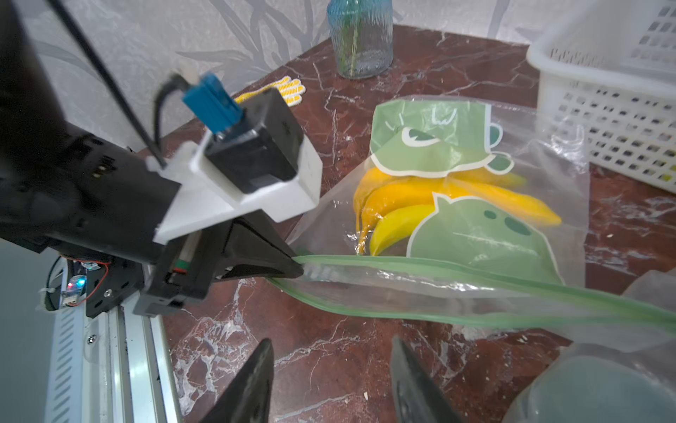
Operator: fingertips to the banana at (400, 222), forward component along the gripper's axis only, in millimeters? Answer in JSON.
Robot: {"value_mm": 141}
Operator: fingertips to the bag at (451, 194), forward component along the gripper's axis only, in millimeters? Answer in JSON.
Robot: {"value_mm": 138}
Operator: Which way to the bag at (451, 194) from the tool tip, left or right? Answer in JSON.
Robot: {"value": "right"}
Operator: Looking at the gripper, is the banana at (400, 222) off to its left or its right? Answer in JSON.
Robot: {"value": "right"}
